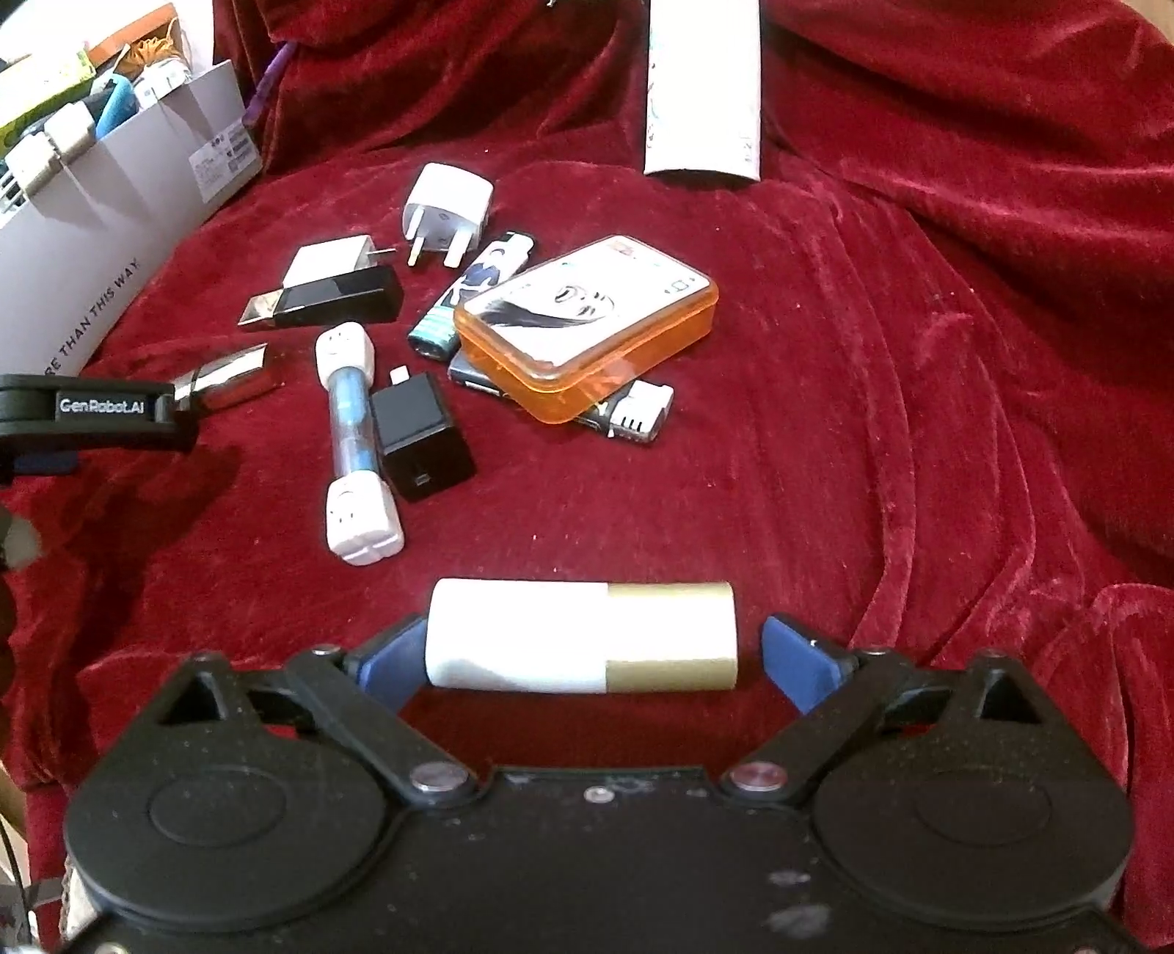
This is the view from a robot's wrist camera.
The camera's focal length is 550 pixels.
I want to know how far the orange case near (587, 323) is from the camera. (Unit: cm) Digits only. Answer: 16.8
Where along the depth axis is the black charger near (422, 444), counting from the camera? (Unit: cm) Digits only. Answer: 15.8
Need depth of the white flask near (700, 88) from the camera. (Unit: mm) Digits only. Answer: 227
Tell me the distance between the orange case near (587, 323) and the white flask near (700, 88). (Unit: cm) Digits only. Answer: 17.5
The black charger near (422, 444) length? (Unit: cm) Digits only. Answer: 3.8
